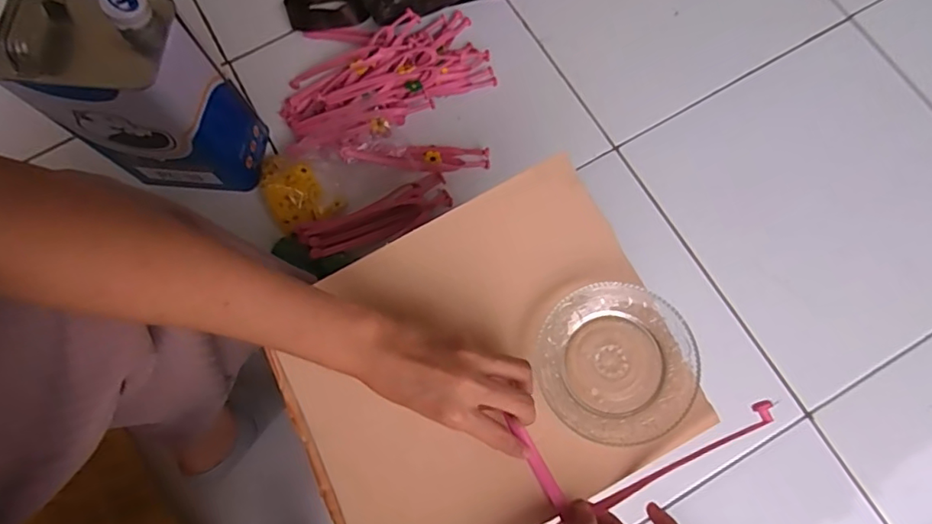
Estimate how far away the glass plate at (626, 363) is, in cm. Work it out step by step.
Endpoints: (532, 363), (700, 363)
Physical size ≈ 12.5 cm
Size in pixels = 700 − 532 = 168 px
Focal length ≈ 540 px
Distance from the camera = focal length × physical size / size in pixels = 540 × 12.5 / 168 = 40.2 cm
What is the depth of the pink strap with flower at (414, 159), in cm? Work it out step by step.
Endpoints: (342, 158), (489, 158)
Physical size ≈ 19.3 cm
Size in pixels = 489 − 342 = 147 px
Distance from the camera = focal length × physical size / size in pixels = 540 × 19.3 / 147 = 70.9 cm
